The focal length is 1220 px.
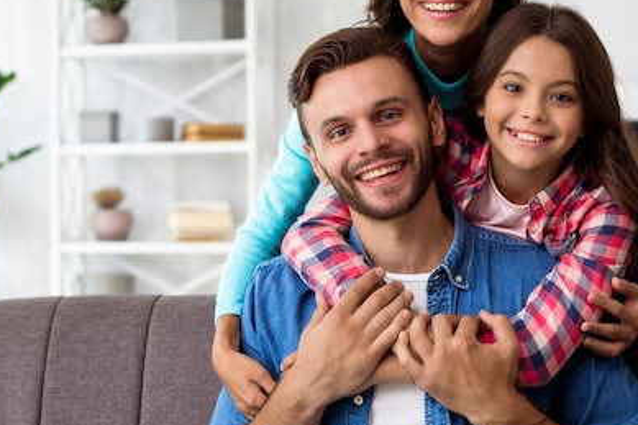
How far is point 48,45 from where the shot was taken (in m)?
5.36

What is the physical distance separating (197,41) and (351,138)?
3305 millimetres

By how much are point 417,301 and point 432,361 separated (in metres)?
0.19

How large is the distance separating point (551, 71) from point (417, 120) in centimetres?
21

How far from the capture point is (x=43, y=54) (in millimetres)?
5374

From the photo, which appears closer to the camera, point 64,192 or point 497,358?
point 497,358

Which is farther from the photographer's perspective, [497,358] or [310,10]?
[310,10]

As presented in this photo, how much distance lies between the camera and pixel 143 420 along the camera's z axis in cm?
196

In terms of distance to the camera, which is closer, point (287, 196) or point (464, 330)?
point (464, 330)

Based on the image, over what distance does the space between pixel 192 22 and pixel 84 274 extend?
3.83 ft

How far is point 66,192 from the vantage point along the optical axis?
531 centimetres

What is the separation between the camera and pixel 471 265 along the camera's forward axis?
5.88 feet

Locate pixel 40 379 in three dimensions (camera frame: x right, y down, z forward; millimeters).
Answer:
(-464, 279, 2020)

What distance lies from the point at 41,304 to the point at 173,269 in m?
3.21

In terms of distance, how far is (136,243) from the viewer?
499 centimetres

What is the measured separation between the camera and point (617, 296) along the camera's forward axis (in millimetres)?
1715

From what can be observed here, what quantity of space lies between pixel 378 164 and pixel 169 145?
3.23 meters

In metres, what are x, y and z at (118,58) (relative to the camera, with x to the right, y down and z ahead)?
(-0.87, -0.67, 5.27)

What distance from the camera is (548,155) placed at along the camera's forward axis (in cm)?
180

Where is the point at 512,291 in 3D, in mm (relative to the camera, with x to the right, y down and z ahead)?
(278, 113, 1781)

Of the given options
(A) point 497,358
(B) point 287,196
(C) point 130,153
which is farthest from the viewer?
(C) point 130,153

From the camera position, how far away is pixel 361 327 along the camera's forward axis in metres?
1.66

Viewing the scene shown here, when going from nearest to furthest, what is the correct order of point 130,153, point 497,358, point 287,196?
point 497,358 → point 287,196 → point 130,153
